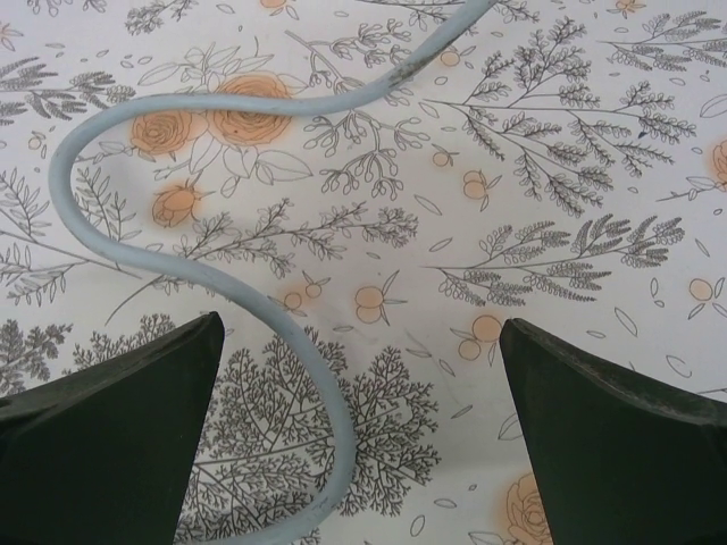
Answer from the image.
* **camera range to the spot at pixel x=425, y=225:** 18.9 cm
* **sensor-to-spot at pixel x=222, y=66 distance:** 21.2 cm
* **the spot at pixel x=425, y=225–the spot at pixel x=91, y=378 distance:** 13.4 cm
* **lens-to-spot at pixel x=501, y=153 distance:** 19.9 cm
